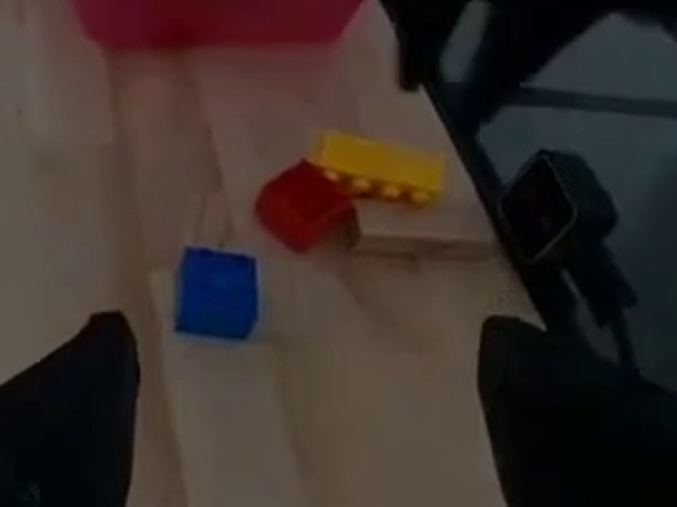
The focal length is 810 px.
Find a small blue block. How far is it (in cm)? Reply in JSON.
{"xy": [216, 290], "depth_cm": 33.6}
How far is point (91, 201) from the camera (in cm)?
37.9
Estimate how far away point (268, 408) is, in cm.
33.2
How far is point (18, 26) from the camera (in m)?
0.45
